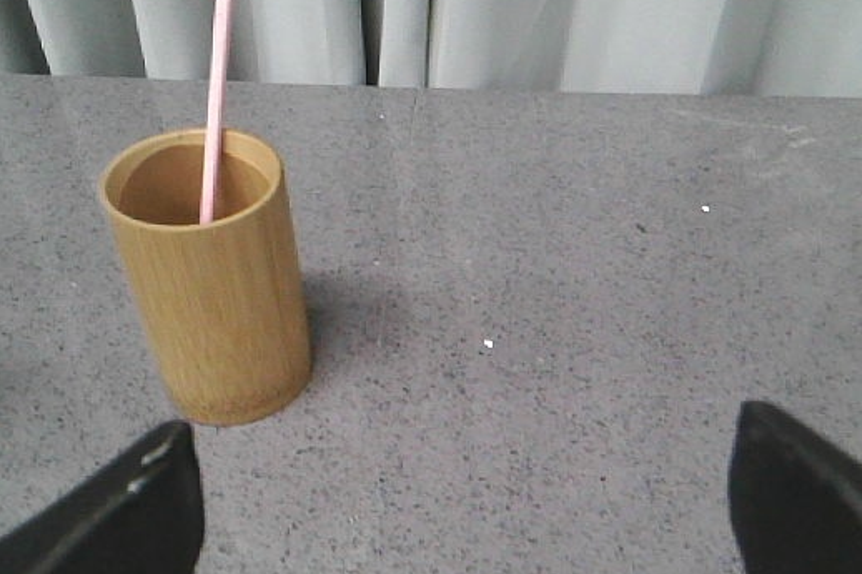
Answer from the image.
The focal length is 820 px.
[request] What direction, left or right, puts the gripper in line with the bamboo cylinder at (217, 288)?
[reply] left
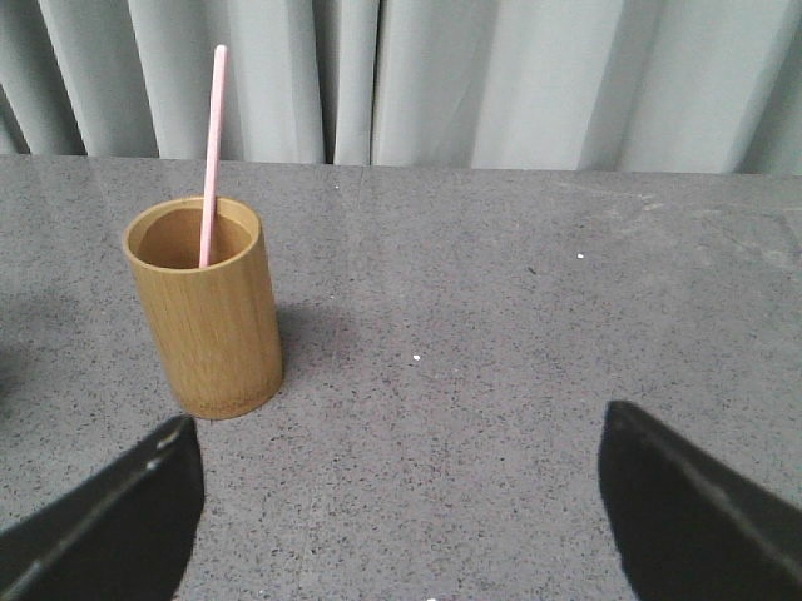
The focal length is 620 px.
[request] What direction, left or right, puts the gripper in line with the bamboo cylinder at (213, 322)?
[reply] left
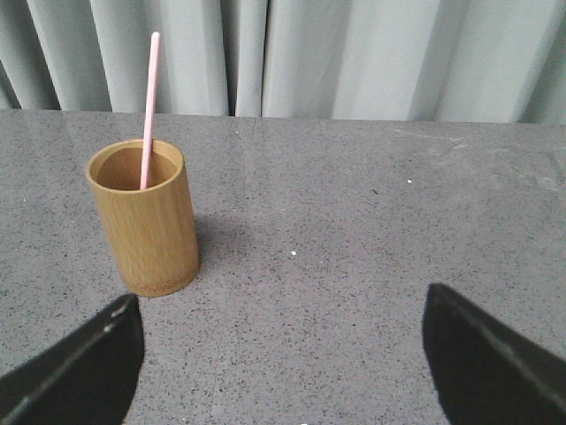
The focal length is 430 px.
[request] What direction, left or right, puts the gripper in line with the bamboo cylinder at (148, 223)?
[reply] left
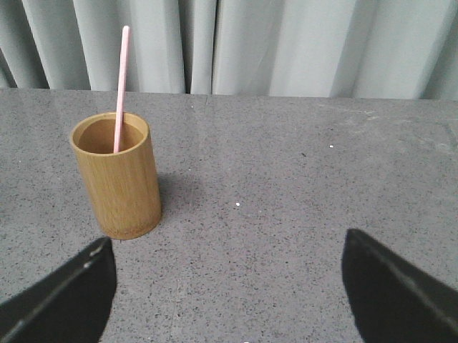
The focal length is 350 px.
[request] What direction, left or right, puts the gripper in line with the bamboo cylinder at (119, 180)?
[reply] left
